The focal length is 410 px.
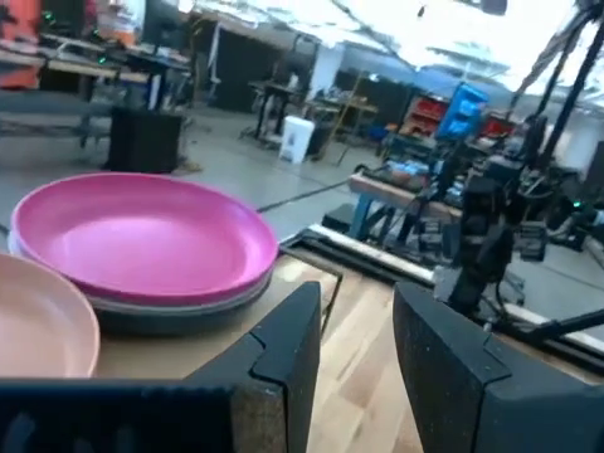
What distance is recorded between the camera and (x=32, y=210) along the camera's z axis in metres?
0.321

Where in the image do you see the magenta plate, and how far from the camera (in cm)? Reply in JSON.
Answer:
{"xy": [146, 239], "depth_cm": 35.1}

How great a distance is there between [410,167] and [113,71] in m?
2.837

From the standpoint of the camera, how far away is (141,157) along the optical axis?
3781mm

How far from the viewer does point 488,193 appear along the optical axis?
0.586m

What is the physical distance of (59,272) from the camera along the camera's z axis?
25.2cm

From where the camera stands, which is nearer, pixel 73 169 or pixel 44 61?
pixel 44 61

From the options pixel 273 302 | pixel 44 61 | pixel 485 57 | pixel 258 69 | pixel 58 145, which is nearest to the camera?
pixel 273 302

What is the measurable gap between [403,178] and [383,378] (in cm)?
163.1

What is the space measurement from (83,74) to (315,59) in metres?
2.852

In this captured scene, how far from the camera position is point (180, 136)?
4.130 metres

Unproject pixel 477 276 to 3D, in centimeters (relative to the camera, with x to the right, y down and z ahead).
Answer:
(33.8, 9.6, 76.4)

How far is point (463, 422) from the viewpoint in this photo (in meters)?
0.065

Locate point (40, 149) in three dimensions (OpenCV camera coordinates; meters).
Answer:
(-2.332, -0.692, 3.763)

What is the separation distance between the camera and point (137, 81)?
153.87 inches

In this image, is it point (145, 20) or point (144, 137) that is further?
point (145, 20)

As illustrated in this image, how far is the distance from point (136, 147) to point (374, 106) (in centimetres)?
299.1

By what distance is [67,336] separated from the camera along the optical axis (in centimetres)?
23.6
